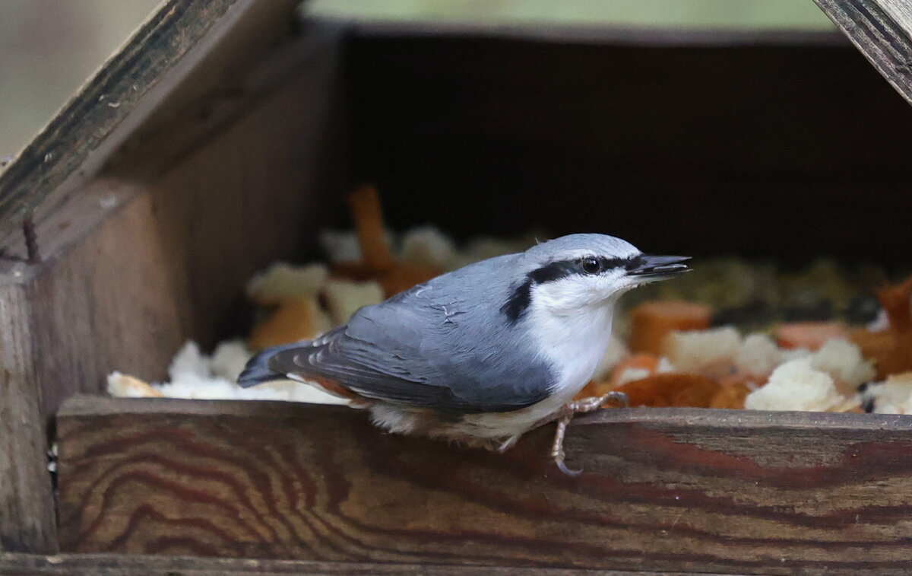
Question: How much does the nuthatch bird measure along its longest side?
Answer: Around 13.0cm.

Question: What's the nuthatch bird's width?
Answer: Around 5.1cm.

Question: Can you tell how far the nuthatch bird is from the camera?
Answer: Around 43.2cm.

